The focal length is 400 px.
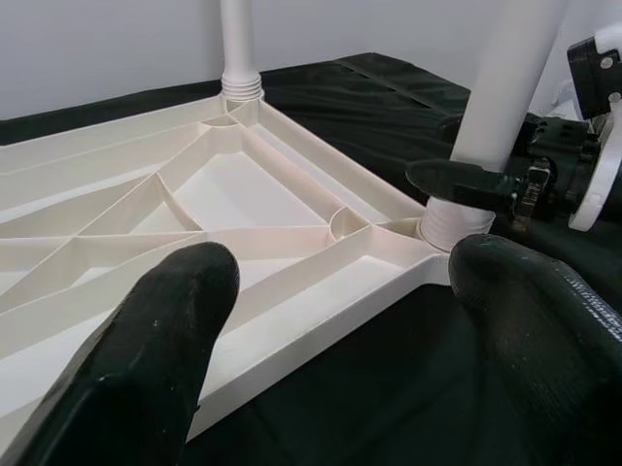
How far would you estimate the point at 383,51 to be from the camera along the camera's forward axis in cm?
75.3

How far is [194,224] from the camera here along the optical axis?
272 mm

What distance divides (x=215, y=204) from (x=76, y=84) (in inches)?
11.33

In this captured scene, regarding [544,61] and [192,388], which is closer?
[192,388]

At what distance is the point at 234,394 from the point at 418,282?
0.13m

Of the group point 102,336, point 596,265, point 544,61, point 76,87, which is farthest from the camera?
point 76,87

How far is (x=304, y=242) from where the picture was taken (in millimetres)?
268

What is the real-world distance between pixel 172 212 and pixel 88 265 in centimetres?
6.8

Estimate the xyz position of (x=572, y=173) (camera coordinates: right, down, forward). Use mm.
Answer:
(133, -30, 202)

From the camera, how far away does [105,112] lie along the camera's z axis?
0.44m

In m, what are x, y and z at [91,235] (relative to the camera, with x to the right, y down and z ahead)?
(-0.139, 0.003, 0.246)

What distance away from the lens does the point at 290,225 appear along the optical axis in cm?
28.3

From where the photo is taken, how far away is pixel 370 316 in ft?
0.76

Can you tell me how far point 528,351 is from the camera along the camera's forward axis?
0.07 metres

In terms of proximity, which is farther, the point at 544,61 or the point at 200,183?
the point at 200,183

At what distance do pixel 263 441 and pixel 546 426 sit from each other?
0.14 metres

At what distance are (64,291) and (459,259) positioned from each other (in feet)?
0.68

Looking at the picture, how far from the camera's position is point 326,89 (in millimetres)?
529

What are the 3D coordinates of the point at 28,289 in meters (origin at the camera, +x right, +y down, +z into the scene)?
(-0.156, 0.032, 0.215)

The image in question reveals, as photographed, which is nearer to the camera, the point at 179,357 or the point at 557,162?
the point at 179,357

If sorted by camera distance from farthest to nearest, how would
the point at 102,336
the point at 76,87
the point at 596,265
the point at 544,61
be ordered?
the point at 76,87
the point at 596,265
the point at 544,61
the point at 102,336

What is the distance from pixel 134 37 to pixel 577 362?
0.53 m

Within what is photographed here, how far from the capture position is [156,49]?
1.589 ft
